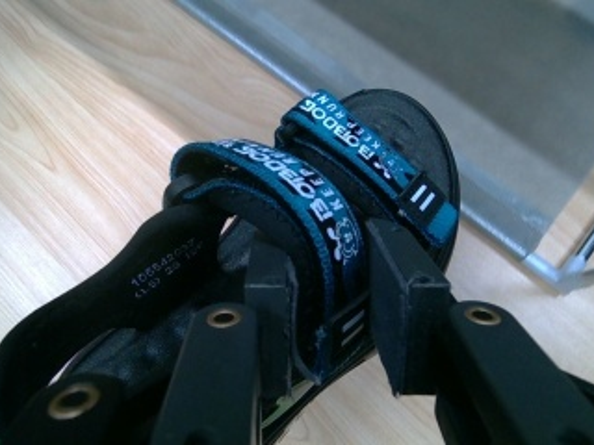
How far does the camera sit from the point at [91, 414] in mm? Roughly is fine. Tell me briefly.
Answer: The depth at the point at [91, 414] is 53 mm.
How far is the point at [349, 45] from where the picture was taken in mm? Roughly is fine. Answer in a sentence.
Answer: The estimated depth of the point at [349, 45] from the camera is 332 mm.
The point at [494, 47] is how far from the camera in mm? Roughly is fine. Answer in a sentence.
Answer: The camera is separated from the point at [494, 47] by 331 mm.
